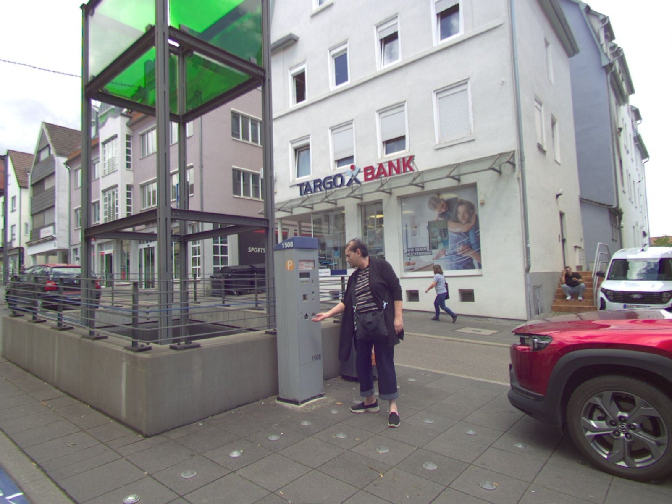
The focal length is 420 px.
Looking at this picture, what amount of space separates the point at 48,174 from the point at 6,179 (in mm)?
22727

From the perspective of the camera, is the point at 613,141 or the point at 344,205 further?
the point at 613,141

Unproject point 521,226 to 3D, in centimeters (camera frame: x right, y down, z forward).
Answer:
(480, -65, 1115)

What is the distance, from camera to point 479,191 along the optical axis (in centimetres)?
1188

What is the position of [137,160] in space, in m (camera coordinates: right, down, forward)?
(-12.01, -5.39, 24.63)

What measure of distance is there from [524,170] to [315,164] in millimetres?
7302

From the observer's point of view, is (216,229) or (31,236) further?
(31,236)

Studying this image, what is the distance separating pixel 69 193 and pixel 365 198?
100 ft

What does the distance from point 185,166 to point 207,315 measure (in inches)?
602

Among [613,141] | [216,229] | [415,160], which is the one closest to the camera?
[216,229]

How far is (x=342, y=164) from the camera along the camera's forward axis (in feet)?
50.0

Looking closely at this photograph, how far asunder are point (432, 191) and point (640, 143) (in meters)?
28.8

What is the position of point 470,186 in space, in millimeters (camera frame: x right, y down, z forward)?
(3831, -1821, 12191)

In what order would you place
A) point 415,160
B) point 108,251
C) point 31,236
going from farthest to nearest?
point 31,236 → point 108,251 → point 415,160

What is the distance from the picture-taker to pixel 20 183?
40098 millimetres

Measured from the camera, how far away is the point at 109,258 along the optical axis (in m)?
29.9

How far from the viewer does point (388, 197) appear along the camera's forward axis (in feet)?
44.7

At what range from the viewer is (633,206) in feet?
89.2

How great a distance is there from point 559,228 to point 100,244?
89.9ft

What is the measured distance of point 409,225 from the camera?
13318 mm

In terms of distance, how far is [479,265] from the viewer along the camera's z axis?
12.0m

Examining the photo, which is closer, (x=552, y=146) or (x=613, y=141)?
(x=552, y=146)

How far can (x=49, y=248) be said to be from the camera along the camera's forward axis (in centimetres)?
3404
